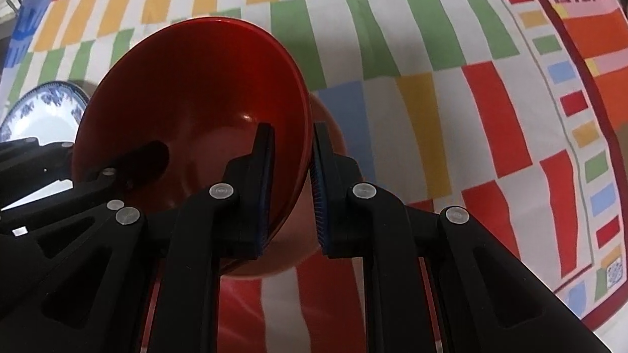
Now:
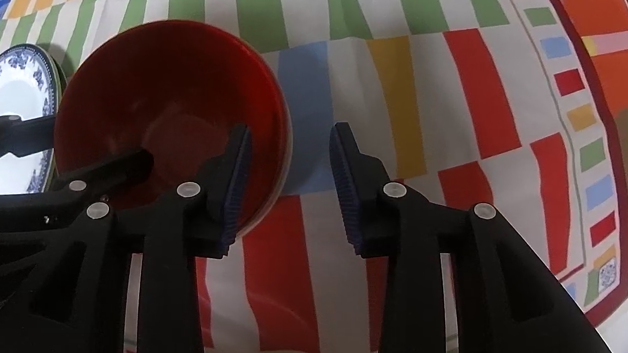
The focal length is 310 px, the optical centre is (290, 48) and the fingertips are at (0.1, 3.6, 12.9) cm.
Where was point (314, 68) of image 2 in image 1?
[351, 106]
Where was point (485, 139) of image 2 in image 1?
[501, 160]
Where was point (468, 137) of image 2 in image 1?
[486, 159]
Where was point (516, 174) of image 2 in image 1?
[529, 188]
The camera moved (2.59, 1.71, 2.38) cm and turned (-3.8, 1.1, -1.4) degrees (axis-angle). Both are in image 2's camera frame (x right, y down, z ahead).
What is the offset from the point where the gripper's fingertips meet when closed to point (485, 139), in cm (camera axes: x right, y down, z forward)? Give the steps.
Same point in image 1: (501, 160)
Lens distortion: too large to triangulate
Estimated depth ~ 17.9 cm
Right of the camera ~ 13.7 cm
Down from the camera ~ 6.4 cm
Offset = (right, down, depth) - fingertips = (13.7, 6.4, 17.9) - (0.1, 3.6, 12.9) = (13.6, 2.8, 5.0) cm
If I closed now, would that point be between the fingertips? no
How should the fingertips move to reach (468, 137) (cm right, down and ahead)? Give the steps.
Same point in image 1: (486, 159)
Lens distortion: too large to triangulate
Estimated depth ~ 18.3 cm
Right of the camera ~ 12.3 cm
Down from the camera ~ 6.2 cm
Offset = (right, down, depth) - fingertips = (12.3, 6.2, 18.3) - (0.1, 3.6, 12.9) = (12.2, 2.6, 5.4) cm
If I closed now, would that point be between the fingertips? no
